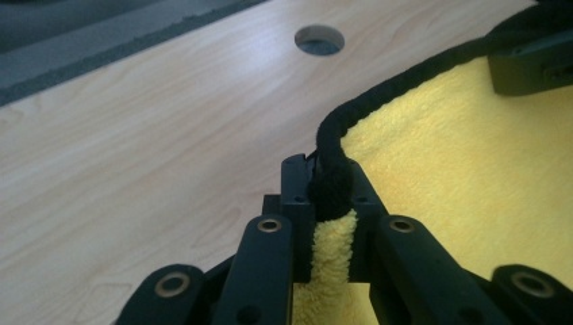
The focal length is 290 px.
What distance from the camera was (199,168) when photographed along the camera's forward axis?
0.678 feet

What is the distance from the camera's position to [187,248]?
0.177m

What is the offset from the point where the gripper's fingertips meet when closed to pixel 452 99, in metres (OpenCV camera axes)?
(0.062, -0.035, 0.013)

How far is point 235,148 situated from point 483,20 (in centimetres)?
30.0

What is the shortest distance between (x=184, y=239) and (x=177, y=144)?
7.3 centimetres

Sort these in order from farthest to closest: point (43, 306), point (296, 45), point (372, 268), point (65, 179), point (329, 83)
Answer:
point (296, 45) → point (329, 83) → point (65, 179) → point (43, 306) → point (372, 268)

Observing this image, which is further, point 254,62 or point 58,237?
point 254,62

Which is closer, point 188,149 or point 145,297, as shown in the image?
point 145,297

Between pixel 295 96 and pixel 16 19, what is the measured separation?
1583 mm

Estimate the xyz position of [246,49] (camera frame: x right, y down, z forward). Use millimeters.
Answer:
(-38, -106, 276)

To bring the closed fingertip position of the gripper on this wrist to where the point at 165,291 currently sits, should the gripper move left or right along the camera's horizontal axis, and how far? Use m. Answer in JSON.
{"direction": "left", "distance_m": 0.033}

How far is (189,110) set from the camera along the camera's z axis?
9.22 inches

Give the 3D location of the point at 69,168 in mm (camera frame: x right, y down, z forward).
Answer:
(-152, 4, 204)

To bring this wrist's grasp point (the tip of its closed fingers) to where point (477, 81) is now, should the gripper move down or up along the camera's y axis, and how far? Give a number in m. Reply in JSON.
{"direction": "up", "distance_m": 0.043}

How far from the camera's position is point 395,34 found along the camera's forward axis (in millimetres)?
294

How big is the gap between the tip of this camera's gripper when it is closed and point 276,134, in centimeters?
11.5

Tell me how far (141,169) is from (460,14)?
1.159ft

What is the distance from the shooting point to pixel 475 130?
0.444 feet

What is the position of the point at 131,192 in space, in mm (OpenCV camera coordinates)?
(-104, 20, 195)

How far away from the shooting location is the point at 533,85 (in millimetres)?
117

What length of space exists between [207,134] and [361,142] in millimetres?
150

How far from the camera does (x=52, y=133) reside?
219mm

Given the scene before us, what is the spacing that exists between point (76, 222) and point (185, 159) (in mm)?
77

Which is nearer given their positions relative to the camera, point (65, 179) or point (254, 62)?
point (65, 179)

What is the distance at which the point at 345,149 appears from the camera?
97 millimetres

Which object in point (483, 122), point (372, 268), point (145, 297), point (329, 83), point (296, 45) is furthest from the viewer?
point (296, 45)

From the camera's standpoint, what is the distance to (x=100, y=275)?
167mm
